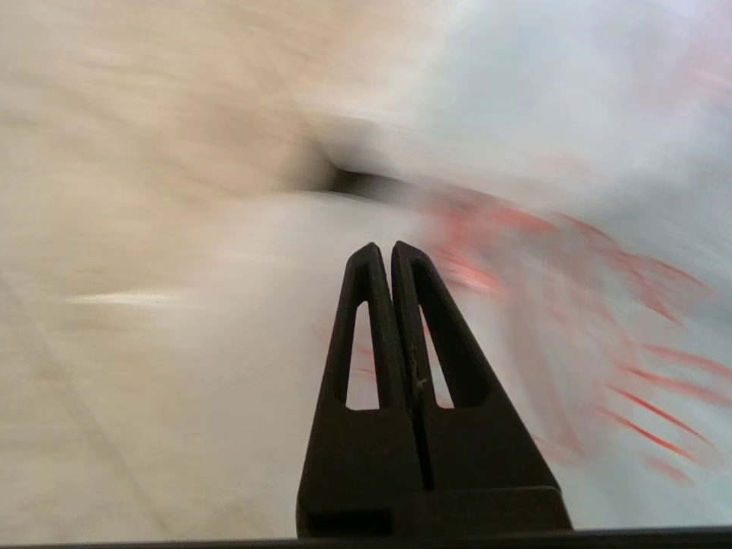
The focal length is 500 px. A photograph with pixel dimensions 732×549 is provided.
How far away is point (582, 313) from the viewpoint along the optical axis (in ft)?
1.669

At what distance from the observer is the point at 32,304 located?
0.415 meters

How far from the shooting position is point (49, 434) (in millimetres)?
424

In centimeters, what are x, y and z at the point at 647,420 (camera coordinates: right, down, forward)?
(28.6, 14.9, 51.1)

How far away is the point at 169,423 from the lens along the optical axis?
17.38 inches

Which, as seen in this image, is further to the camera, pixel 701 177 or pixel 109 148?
pixel 701 177

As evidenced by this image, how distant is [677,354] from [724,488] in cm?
14.8

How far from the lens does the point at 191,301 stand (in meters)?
0.440

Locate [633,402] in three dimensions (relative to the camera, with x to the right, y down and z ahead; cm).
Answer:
(27.1, 13.0, 51.0)

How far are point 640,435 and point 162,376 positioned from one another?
0.473 meters

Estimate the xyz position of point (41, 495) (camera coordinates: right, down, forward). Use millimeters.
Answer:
(-289, 197, 424)

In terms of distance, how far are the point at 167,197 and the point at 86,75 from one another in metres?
0.121

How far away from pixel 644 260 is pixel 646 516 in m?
0.258

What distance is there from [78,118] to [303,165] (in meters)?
0.197

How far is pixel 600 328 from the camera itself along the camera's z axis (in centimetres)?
51.0

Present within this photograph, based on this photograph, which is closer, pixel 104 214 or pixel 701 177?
pixel 104 214

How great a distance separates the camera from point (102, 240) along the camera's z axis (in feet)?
1.385

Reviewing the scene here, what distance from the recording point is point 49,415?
0.423 meters

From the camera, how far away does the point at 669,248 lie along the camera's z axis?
20.44 inches

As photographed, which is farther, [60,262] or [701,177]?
[701,177]

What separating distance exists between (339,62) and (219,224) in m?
0.185
